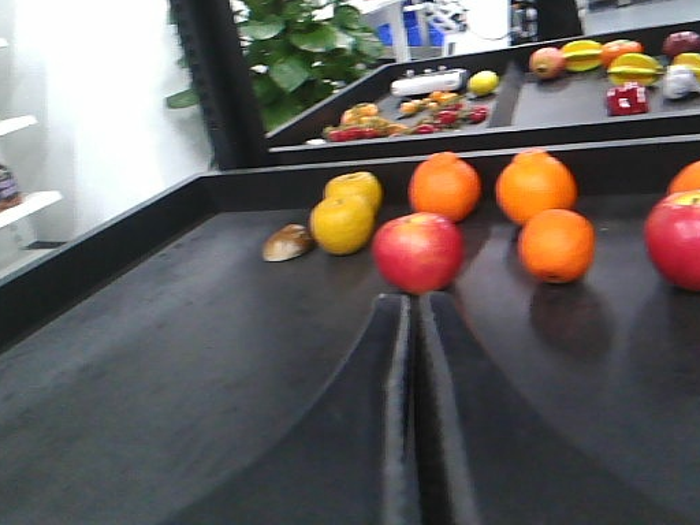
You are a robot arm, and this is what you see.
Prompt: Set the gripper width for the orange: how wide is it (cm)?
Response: 7.5 centimeters.

